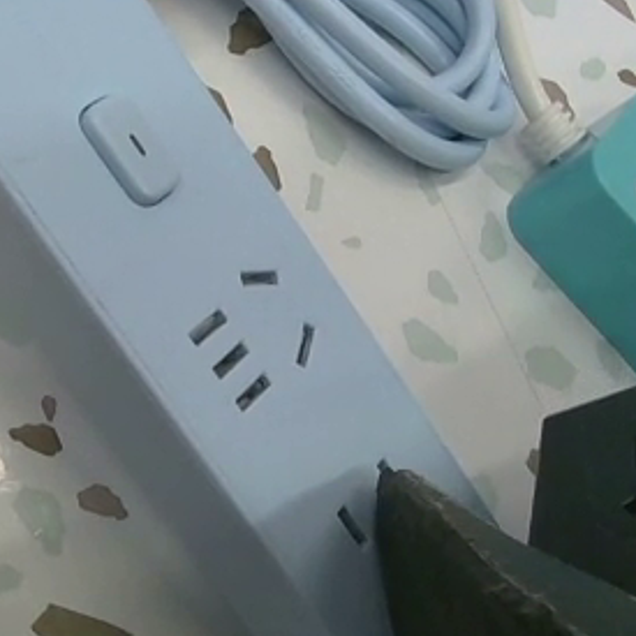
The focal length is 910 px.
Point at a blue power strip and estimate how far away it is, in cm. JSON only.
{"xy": [135, 313], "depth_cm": 13.3}
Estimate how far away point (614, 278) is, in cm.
22.2
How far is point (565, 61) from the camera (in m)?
0.266
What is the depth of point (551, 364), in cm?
22.7
